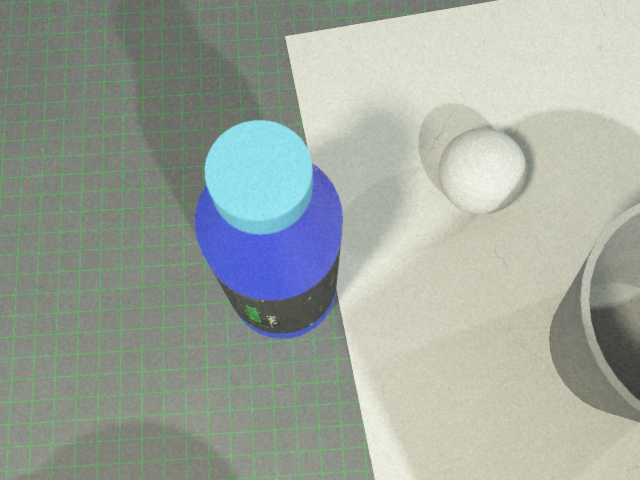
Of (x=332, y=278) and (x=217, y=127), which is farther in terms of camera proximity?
(x=217, y=127)

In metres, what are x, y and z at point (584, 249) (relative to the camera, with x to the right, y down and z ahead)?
(0.126, 0.005, 0.355)

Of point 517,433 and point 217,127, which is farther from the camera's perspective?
point 217,127

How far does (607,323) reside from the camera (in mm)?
341

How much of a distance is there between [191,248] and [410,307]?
0.107 m

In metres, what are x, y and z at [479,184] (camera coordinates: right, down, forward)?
(0.070, -0.024, 0.327)

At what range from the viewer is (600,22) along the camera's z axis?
0.389 meters

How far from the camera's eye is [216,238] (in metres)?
0.234

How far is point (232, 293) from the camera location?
0.883 ft

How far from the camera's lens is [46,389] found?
1.106 ft

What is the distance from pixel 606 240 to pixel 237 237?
0.136 m

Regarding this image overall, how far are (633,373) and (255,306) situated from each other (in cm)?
17.9

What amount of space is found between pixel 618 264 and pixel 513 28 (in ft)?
0.456

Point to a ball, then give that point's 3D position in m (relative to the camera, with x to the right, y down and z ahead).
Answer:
(482, 171), at (0.071, -0.030, 0.325)

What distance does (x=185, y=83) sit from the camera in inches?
14.95

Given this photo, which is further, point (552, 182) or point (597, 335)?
point (552, 182)

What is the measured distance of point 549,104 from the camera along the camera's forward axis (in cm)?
37.6

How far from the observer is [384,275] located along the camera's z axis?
35.1 cm
